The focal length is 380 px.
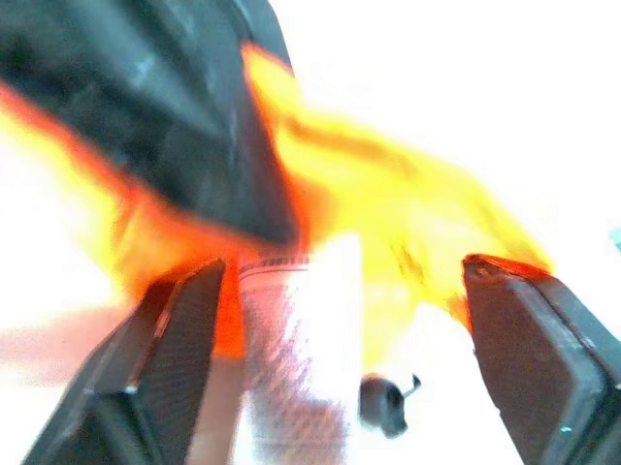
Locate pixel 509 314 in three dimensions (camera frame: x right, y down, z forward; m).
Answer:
(0.040, 0.016, 0.074)

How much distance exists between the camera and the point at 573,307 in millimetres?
69

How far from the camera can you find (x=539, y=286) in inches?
2.98

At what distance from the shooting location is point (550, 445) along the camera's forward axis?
6.3cm

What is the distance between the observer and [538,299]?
7.2 cm

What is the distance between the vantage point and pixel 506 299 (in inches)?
3.00

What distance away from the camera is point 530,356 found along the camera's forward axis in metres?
0.068

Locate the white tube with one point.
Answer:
(296, 349)

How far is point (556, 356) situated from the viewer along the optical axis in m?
0.062

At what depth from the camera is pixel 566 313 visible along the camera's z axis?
68mm

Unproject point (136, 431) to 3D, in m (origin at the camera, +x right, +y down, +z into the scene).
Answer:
(-0.028, 0.033, 0.062)
